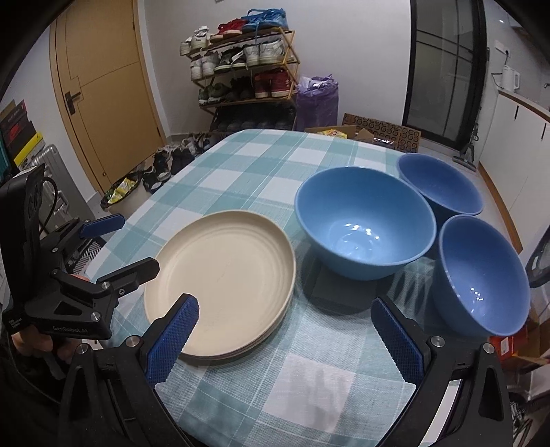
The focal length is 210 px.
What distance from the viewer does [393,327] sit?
0.273 feet

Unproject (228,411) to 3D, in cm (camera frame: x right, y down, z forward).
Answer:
(-5.8, 18.0, 15.8)

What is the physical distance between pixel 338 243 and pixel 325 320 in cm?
11.0

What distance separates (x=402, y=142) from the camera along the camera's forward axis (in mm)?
1029

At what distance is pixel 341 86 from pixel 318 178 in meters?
1.133

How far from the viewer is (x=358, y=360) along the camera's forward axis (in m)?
0.190

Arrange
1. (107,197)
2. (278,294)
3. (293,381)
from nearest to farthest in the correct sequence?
(293,381) < (278,294) < (107,197)

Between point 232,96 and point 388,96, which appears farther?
point 232,96

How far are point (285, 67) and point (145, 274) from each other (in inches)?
46.48

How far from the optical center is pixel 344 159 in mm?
461

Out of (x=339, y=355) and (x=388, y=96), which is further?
(x=388, y=96)

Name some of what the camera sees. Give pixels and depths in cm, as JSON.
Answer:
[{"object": "dark square mat", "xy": [327, 289], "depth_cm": 25.1}]

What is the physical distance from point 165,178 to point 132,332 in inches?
53.77

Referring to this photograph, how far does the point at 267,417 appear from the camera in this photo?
15.5 centimetres

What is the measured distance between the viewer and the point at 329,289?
0.827 feet

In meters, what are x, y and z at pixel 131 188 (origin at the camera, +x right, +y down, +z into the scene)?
(-0.705, -0.226, 0.762)

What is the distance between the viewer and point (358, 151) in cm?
49.0

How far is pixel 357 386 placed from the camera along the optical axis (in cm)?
17.0
